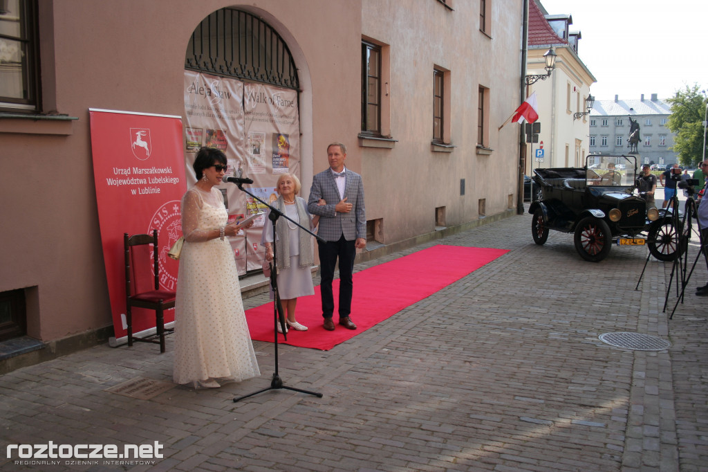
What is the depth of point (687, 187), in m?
7.758
